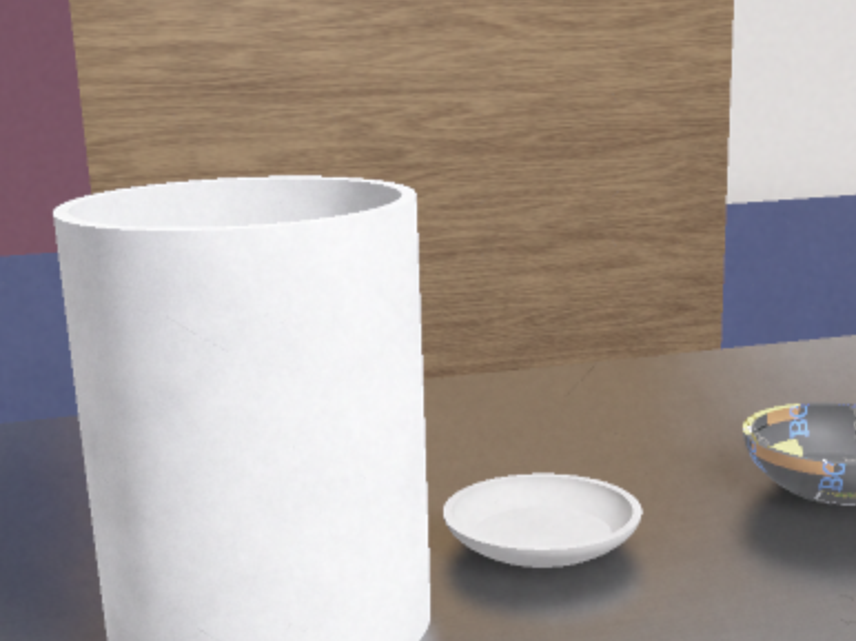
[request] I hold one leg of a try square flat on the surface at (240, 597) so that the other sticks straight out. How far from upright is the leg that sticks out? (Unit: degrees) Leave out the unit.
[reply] 90
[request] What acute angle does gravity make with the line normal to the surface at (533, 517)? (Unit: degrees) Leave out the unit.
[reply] 1
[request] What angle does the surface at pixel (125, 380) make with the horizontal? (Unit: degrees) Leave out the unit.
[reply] 90
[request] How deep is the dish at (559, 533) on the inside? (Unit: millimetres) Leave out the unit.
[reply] 10
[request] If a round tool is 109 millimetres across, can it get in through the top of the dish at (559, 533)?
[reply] no
